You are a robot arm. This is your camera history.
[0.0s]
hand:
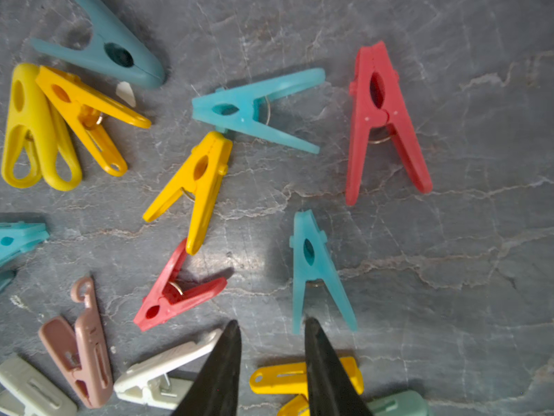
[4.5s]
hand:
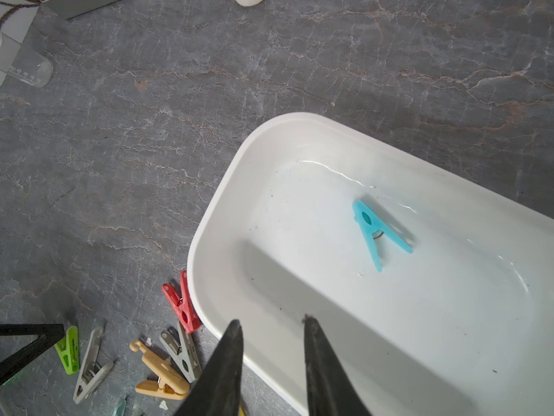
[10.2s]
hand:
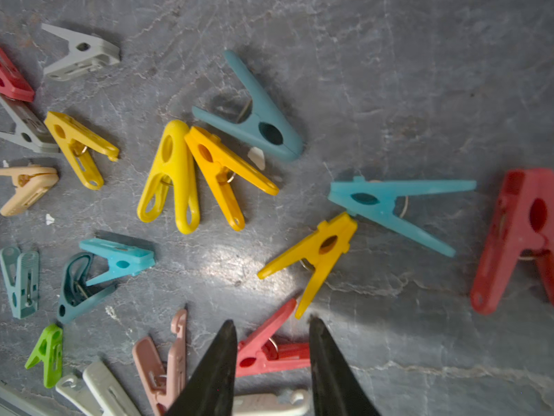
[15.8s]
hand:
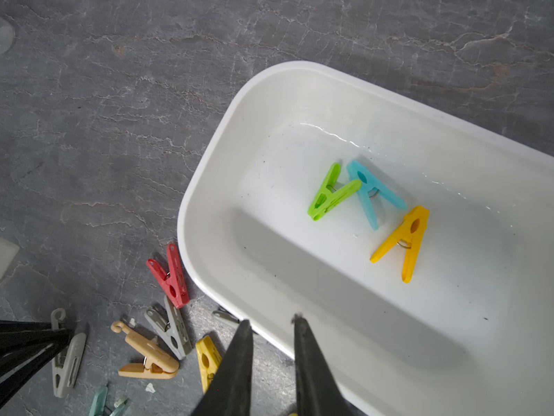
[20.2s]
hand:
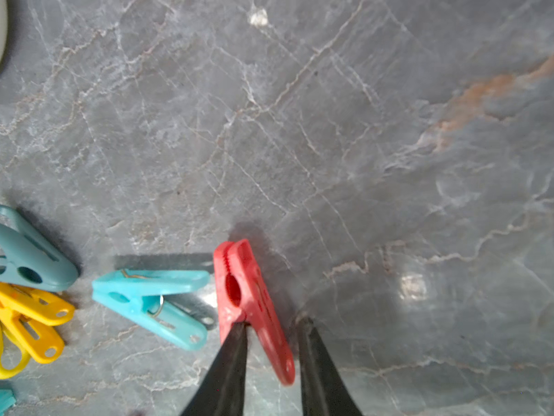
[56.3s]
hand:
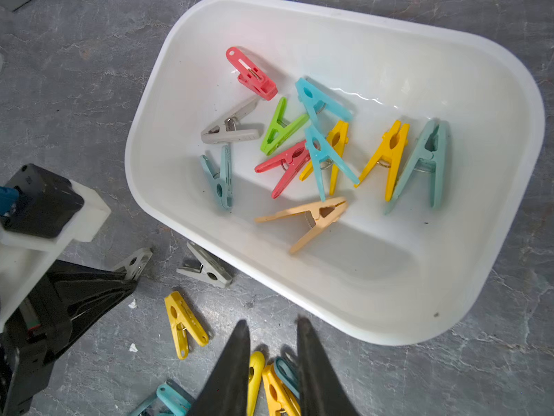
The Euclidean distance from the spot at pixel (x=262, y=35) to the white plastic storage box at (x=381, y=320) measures 208 millimetres.
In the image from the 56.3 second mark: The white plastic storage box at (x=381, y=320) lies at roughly 141 millimetres from the camera.
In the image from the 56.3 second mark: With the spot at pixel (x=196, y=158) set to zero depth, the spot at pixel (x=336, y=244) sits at -36 millimetres.
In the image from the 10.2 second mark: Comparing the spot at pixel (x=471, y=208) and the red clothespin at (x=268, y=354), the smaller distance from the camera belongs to the spot at pixel (x=471, y=208).
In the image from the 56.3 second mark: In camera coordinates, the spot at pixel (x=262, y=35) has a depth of 184 millimetres.
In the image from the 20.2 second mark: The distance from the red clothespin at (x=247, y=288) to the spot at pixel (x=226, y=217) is 28 millimetres.
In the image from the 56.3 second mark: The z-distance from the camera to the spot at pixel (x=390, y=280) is 180 millimetres.
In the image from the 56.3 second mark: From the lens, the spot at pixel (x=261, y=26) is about 176 millimetres away.
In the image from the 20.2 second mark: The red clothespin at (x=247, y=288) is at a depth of 83 millimetres.
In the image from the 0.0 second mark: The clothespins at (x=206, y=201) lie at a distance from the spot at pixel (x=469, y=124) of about 111 millimetres.
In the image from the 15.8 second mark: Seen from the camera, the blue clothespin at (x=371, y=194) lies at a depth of 201 millimetres.
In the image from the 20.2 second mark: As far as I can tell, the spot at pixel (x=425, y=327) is 85 millimetres from the camera.
